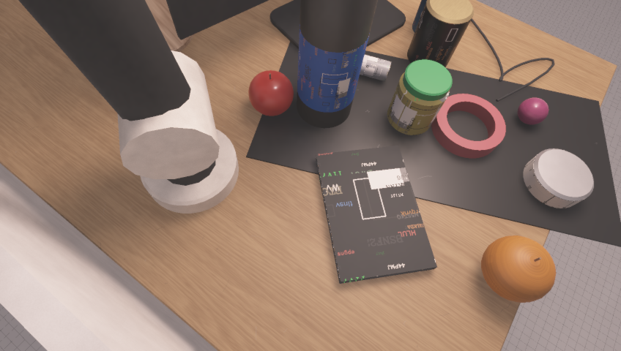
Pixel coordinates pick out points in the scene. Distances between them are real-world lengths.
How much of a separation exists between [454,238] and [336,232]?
16.6 cm

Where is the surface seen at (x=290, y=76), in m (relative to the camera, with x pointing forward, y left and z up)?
(0.617, 0.034, 0.168)

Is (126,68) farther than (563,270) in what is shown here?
No

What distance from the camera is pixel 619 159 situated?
1.70 metres

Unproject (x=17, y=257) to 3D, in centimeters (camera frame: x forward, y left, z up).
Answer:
(22.9, 18.4, -5.1)

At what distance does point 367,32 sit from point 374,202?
21.9cm

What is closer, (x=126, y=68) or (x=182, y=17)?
(x=126, y=68)

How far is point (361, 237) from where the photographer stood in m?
0.48

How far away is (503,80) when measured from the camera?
2.102 ft

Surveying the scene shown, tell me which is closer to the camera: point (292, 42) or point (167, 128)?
point (167, 128)

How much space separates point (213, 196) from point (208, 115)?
127 millimetres

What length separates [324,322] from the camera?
44.0 cm

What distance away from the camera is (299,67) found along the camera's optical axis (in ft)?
1.64

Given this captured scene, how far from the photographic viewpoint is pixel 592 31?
6.959 feet

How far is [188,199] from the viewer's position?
467mm

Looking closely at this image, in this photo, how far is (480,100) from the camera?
58.4cm

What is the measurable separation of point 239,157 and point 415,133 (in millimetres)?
271

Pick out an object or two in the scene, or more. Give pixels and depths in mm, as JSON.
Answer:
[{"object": "jar", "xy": [419, 96], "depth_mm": 496}, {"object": "can", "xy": [440, 30], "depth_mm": 559}]
